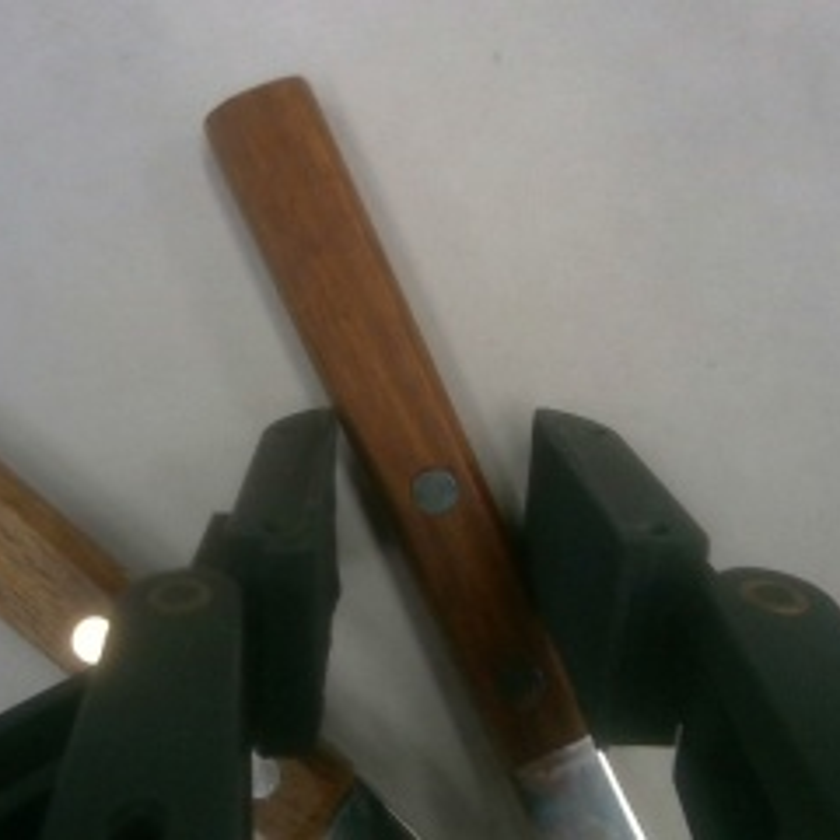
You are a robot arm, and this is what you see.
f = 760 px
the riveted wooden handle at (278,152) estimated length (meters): 0.086
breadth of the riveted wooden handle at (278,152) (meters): 0.012
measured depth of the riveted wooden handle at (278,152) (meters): 0.090
